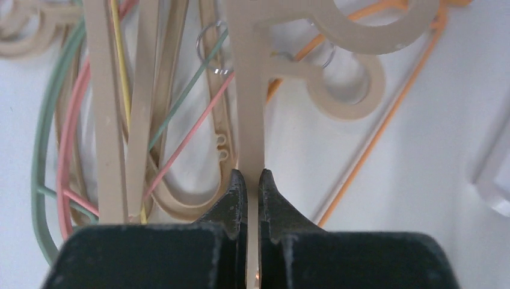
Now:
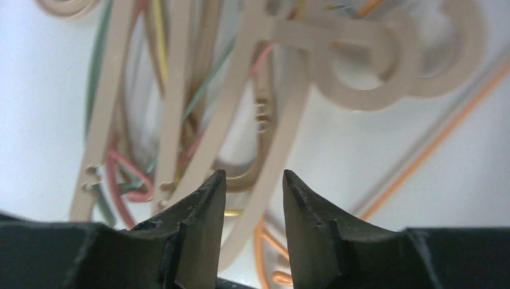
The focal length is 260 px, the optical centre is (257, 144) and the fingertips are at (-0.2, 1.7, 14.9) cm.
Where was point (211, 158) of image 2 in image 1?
[178, 187]
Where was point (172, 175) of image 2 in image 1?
[139, 207]
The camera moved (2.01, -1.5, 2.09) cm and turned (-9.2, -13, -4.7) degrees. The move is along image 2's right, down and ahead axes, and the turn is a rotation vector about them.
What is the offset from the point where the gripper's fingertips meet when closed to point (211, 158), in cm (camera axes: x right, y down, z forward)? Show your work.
Same point in image 1: (178, 187)
Lens distortion: small
With the camera's turn undone = (178, 187) rotated by (9.2, 13, 4.7) degrees = (238, 140)
Shift in x = 238 - 211 = 27 px
Pixels from centre = 238 - 257 = -19 px
Depth = (focal length * move right - pixels from centre * move ahead) / shift = (260 * 2.01 - (-19) * 2.09) / 27 = (522.6 - (-39.71)) / 27 = 562.31 / 27 = 20.8 cm
Right of the camera = (x - centre x) * depth / focal length = (211 - 257) * 20.8 / 260 = -3.7 cm
Down from the camera = (y - centre y) * depth / focal length = (158 - 144) * 20.8 / 260 = 1.1 cm
From the fingertips = (right, down, depth) - fingertips = (-3.7, 1.1, 20.8) - (-0.2, 1.7, 14.9) = (-3.5, -0.6, 5.9) cm
Would closing now pinch that exact spot? no
